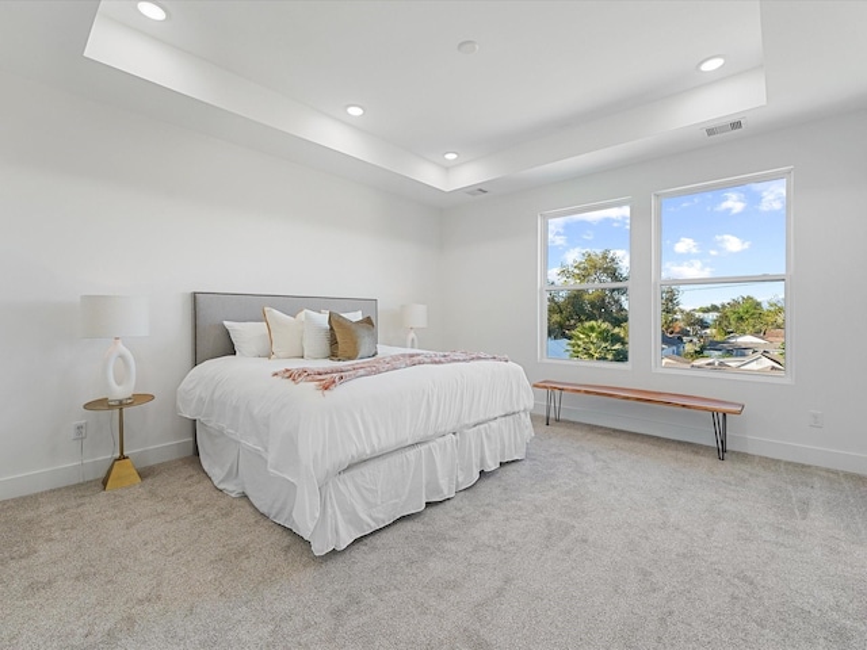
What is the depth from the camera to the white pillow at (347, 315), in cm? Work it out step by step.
Edges: (320, 313), (362, 313)
True size across the view ~ 41.2 cm
Apparent size = 362 - 320 = 42 px
Focal length ~ 420 px
Distance from the camera = focal length * true size / apparent size = 420 * 41.2 / 42 = 412.0 cm
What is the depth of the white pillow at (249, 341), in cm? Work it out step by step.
Edges: (224, 321), (269, 356)
True size across the view ~ 46.3 cm
Apparent size = sqrt((269 - 224)**2 + (356 - 321)**2) = 57 px
Distance from the camera = focal length * true size / apparent size = 420 * 46.3 / 57 = 341.2 cm
